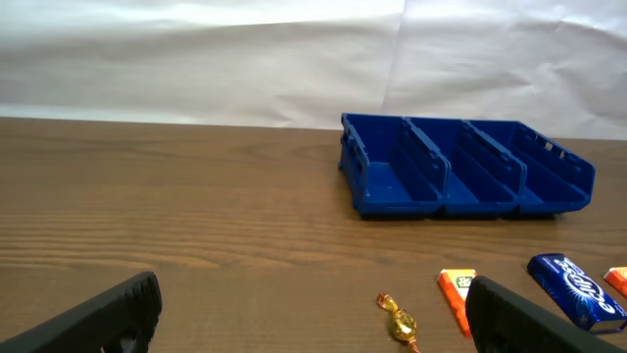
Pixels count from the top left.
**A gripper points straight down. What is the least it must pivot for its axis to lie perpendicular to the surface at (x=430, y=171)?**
85 deg

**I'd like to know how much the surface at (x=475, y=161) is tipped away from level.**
88 deg

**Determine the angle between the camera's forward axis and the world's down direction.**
58 deg

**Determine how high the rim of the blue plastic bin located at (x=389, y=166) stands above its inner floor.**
7.8 centimeters

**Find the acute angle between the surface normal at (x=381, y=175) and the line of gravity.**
1 deg

